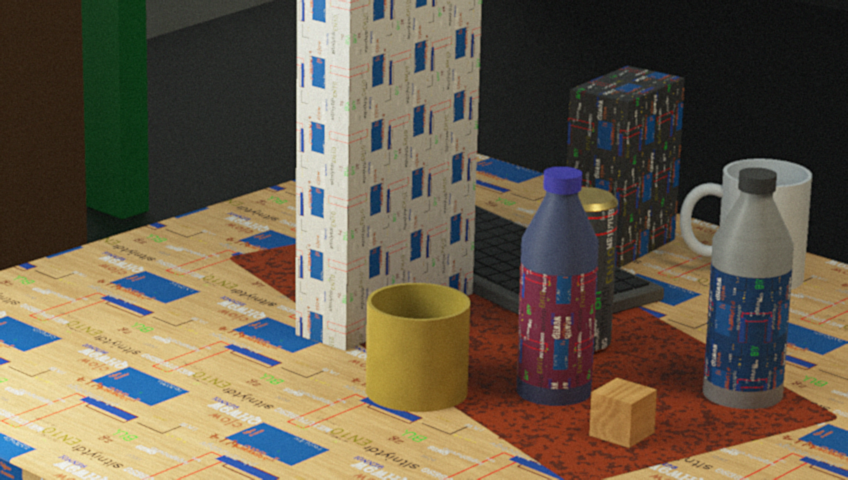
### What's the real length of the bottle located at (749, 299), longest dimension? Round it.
0.2 meters

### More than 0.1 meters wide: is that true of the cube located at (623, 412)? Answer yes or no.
no

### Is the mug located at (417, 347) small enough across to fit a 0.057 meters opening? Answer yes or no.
no

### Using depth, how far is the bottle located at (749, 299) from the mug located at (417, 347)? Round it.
0.3 meters

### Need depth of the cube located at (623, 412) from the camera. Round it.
2.0 meters

